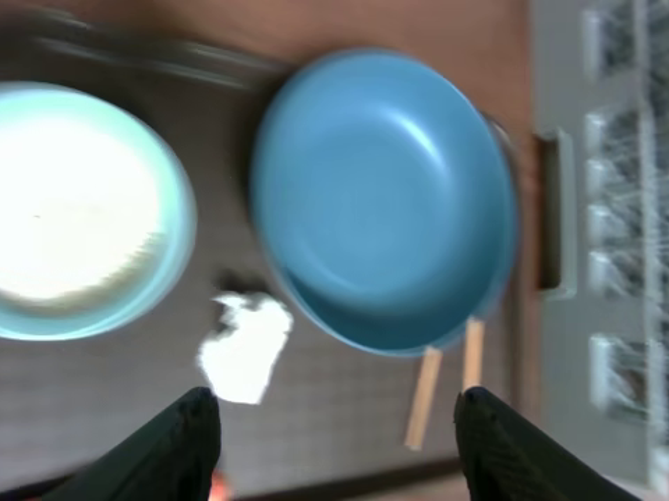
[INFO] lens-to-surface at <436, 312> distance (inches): 12.8
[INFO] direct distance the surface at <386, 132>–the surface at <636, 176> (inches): 7.9
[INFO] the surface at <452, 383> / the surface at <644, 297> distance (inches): 6.3
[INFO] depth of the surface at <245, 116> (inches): 12.1
